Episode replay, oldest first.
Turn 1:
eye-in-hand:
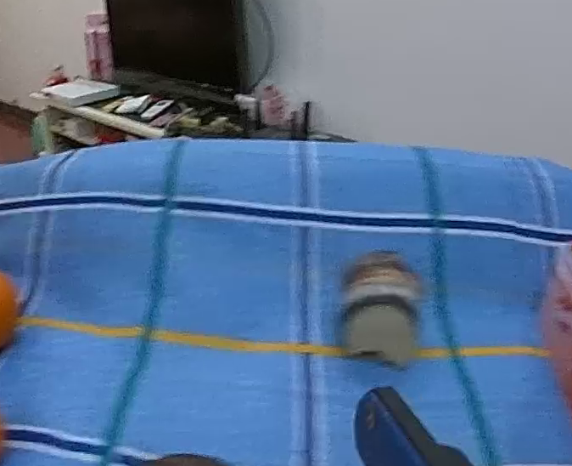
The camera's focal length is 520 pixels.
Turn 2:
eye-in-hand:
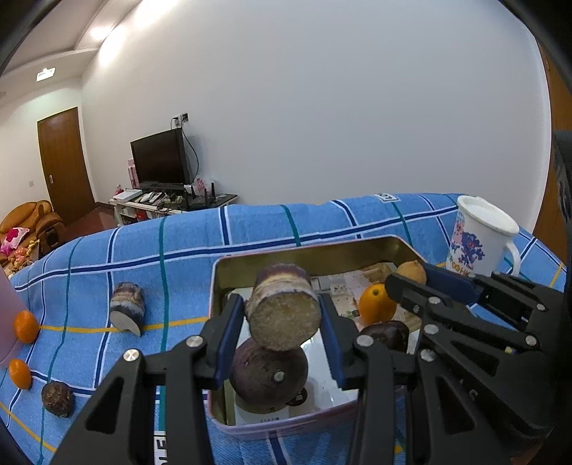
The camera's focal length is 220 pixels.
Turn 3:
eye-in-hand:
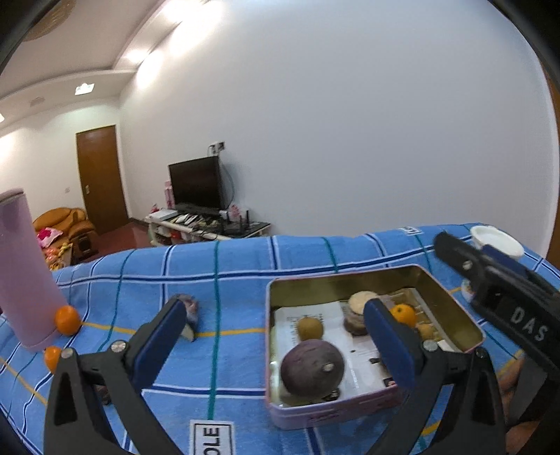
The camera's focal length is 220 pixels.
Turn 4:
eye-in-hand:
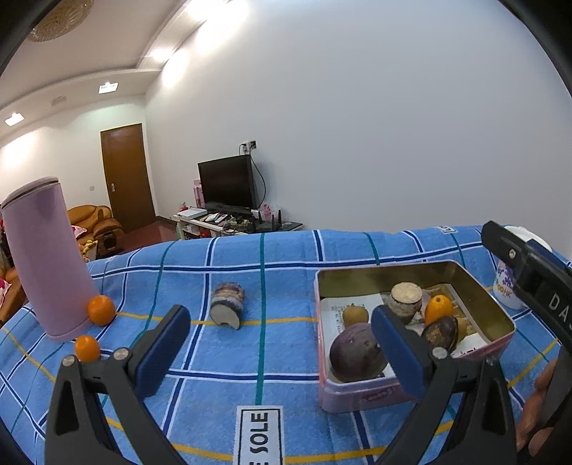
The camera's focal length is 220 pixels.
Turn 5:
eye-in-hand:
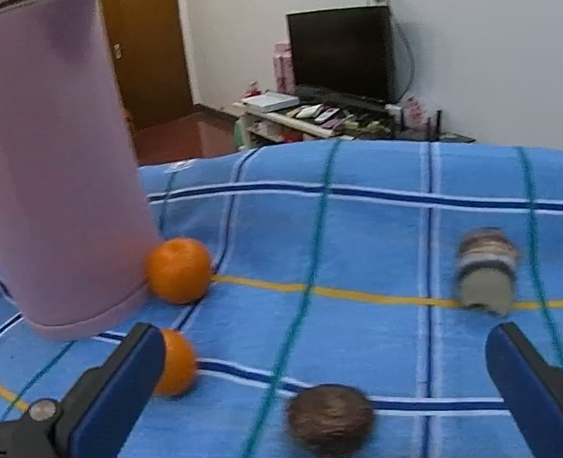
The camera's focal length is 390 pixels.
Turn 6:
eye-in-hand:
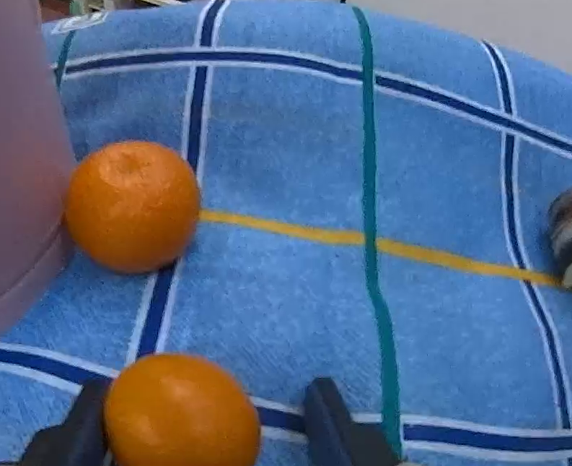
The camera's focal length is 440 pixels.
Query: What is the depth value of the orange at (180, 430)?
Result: 9 centimetres
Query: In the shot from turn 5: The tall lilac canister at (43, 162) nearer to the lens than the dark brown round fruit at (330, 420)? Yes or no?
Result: no
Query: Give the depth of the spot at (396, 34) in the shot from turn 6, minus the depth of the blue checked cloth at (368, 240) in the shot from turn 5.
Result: -6 centimetres
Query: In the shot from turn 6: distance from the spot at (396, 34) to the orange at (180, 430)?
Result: 20 centimetres
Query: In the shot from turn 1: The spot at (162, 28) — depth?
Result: 180 centimetres
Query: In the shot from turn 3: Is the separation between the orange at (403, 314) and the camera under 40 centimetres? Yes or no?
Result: yes
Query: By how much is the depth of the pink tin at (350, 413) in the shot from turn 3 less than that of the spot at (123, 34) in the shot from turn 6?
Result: 9 centimetres
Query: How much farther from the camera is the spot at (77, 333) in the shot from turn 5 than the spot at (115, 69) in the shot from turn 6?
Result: 4 centimetres
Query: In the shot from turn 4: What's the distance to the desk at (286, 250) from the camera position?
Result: 30 centimetres
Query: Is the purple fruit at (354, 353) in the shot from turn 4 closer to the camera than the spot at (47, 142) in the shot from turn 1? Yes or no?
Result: yes
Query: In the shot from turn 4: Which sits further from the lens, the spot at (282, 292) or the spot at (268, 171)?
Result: the spot at (268, 171)
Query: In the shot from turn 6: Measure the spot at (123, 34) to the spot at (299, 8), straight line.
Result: 9 centimetres
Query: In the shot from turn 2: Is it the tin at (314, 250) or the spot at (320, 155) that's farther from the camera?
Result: the spot at (320, 155)
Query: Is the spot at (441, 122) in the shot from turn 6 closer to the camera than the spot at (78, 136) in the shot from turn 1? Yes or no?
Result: yes
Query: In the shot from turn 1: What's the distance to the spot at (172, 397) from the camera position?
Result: 21 centimetres
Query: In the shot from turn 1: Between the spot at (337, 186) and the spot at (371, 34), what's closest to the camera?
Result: the spot at (337, 186)
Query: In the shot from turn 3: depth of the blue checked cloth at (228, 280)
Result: 27 centimetres
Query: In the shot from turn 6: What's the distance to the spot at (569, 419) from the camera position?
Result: 13 centimetres
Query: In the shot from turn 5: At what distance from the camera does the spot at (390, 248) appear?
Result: 26 centimetres
